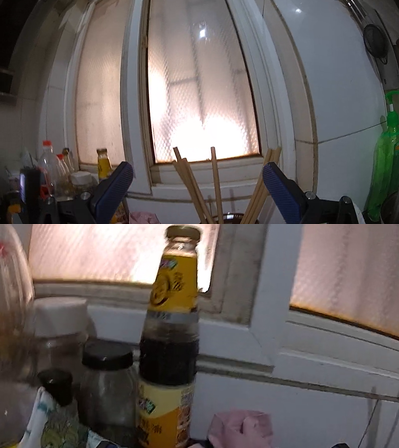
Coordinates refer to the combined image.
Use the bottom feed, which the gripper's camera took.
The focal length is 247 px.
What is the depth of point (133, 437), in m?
0.262
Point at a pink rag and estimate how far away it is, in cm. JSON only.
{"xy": [243, 438], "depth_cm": 25.5}
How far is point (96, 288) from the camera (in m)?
0.283
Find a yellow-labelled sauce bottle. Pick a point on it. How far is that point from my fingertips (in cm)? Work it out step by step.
Where the fingertips would meet: at (220, 437), depth: about 13.1 cm
Yellow-labelled sauce bottle: at (171, 361), depth: about 21.9 cm
Forward = object depth - fingertip depth = 21.9 - 13.1 = 8.8 cm
Right of the fingertips: about -4.5 cm
Down from the fingertips: about -4.5 cm
Distance = sqrt(forward^2 + right^2 + down^2) = sqrt(8.8^2 + (-4.5)^2 + (-4.5)^2) = 10.9 cm
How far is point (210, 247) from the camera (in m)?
0.273
